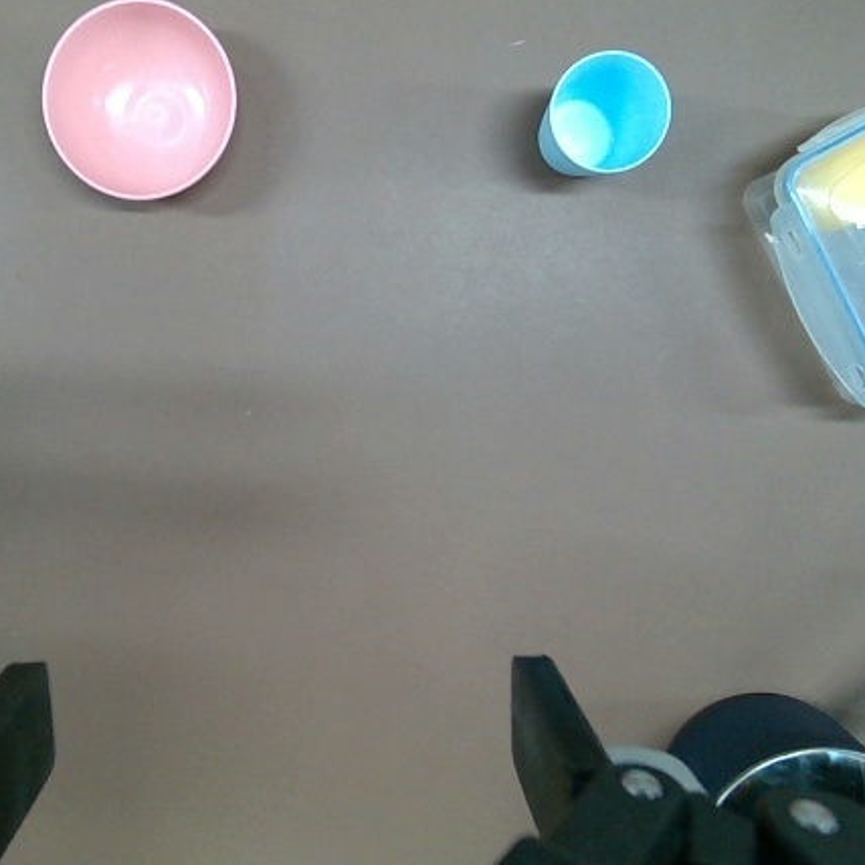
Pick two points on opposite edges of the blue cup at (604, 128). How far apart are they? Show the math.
True size ≈ 8.2 cm
Edges: (604, 51), (604, 174)
Apparent size = 174 − 51 = 123 px
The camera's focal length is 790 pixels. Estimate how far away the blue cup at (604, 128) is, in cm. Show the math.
Depth = focal length × true size ÷ apparent size = 790 × 8.2 ÷ 123 = 52.7 cm
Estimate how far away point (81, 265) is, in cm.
59.6
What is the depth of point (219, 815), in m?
0.654
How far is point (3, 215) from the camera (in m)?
0.594
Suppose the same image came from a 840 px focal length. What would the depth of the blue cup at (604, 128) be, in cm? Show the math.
Depth = focal length × true size ÷ apparent size = 840 × 8.2 ÷ 123 = 56.0 cm
